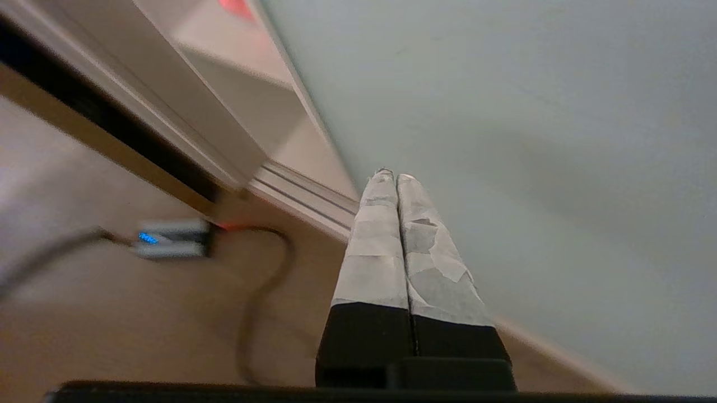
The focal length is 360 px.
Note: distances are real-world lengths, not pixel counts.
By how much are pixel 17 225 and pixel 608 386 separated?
193.0 centimetres

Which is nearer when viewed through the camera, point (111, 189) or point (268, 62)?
point (268, 62)

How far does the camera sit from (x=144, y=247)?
1.11 m

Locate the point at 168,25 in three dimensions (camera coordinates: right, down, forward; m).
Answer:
(-0.358, -0.331, 0.667)

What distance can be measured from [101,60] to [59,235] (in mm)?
955

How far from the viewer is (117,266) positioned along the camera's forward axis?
3.855 feet

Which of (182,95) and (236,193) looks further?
(236,193)

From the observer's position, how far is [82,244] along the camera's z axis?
123.9 centimetres

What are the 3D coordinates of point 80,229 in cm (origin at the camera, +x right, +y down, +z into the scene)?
(-99.2, 9.4, 126.3)

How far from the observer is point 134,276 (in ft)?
3.77

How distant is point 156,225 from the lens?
3.727 ft

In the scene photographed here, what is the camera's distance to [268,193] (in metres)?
1.09

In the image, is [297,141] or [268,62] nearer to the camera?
[268,62]

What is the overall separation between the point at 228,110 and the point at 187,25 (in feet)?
0.78

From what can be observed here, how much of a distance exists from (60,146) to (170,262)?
804 mm

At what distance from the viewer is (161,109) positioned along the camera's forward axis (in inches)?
30.35

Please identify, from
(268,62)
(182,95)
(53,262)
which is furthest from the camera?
(53,262)

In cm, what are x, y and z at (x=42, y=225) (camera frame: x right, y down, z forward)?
(-116.4, 8.5, 130.6)

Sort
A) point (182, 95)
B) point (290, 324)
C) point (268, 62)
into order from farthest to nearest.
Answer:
point (290, 324) → point (182, 95) → point (268, 62)

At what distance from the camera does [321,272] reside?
103.5 centimetres

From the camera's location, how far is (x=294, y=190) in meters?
1.07

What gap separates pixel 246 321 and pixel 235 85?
637 mm

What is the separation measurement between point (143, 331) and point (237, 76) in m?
0.81
